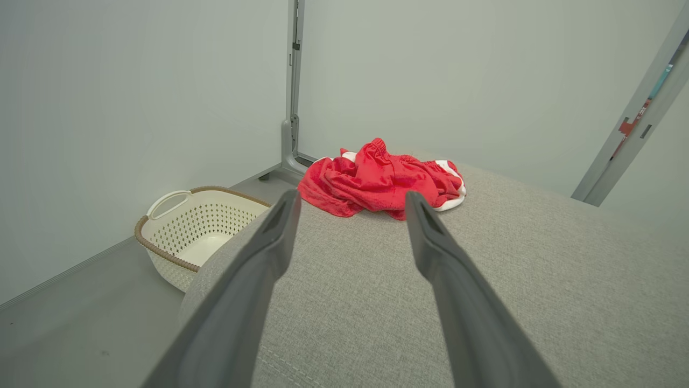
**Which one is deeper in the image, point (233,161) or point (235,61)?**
Farther: point (233,161)

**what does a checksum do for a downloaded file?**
It lets you check that the file wasn't corrupted or changed.

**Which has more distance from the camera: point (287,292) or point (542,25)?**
Point (542,25) is more distant.

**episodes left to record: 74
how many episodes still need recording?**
There are 74 episodes left to record.

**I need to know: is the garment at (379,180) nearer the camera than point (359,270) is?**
no

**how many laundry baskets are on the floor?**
There is one basket on the floor.

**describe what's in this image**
A two-fingered gripper faces a grey fabric surface with a crumpled red and white garment on it, and a cream basket sits on the floor to the left.

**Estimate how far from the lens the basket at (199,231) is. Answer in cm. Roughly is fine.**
Looks like 71 cm.

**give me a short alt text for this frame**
Crumpled red clothing on a grey fabric surface, seen between two gripper fingers.

